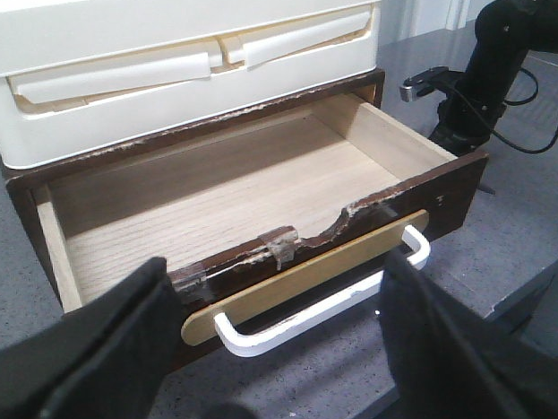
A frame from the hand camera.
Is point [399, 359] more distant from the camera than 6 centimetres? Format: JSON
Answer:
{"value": true}
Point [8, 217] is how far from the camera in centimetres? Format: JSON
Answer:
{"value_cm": 58.3}
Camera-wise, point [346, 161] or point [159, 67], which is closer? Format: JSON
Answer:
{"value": "point [159, 67]"}
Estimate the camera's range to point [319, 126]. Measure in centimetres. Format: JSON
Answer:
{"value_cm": 51.1}
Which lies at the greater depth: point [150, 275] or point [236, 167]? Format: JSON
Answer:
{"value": "point [236, 167]"}
